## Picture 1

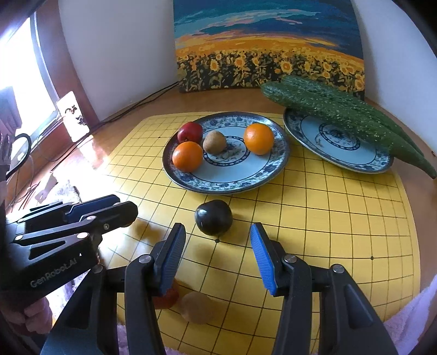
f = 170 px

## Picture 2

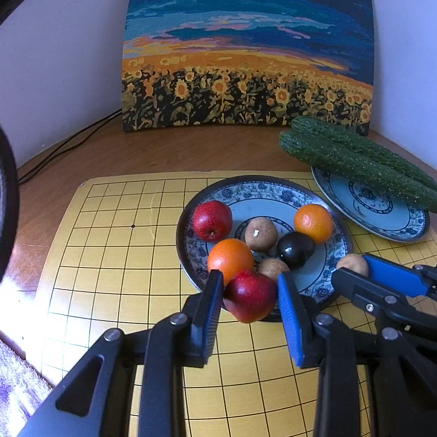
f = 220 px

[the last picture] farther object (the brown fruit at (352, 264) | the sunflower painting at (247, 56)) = The sunflower painting
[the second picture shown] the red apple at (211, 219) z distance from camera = 16.1 cm
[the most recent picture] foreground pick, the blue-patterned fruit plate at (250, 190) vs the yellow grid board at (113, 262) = The yellow grid board
